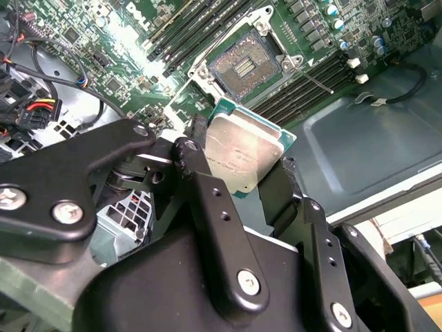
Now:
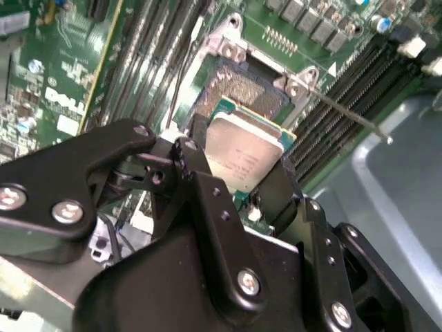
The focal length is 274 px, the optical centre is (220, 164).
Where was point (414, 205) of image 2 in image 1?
[331, 146]
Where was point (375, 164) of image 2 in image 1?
[316, 128]
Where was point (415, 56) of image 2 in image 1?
[353, 67]
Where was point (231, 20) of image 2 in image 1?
[267, 9]
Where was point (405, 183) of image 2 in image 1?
[330, 137]
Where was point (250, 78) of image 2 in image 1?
[264, 48]
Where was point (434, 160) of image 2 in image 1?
[347, 127]
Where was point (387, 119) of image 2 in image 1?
[330, 105]
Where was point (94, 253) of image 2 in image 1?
hidden
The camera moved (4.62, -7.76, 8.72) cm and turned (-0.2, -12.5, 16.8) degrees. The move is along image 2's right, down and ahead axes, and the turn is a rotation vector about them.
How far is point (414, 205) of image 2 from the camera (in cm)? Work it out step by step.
Same point in image 1: (331, 146)
Lens distortion: small
With the camera's turn undone = (331, 146) rotated by (0.2, 12.5, -16.8) degrees = (396, 98)
Parallax in y = 98 − 205 = -107 px
Pixels from centre = 98 − 164 = -66 px
Depth = (focal length × move down − pixels from centre × move ahead) / parallax = (274 × (-7.76) − (-66) × 8.72) / (-107) = (-2126.24 − (-575.52)) / (-107) = -1550.72 / (-107) = 14.5 cm
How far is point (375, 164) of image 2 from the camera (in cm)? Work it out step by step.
Same point in image 1: (316, 128)
Lens distortion: small
With the camera's turn undone = (316, 128) rotated by (0.2, 12.5, -16.8) degrees = (372, 85)
Parallax in y = 85 − 164 = -79 px
Pixels from centre = 85 − 164 = -79 px
Depth = (focal length × move down − pixels from centre × move ahead) / parallax = (274 × (-7.76) − (-79) × 8.72) / (-79) = (-2126.24 − (-688.88)) / (-79) = -1437.36 / (-79) = 18.2 cm
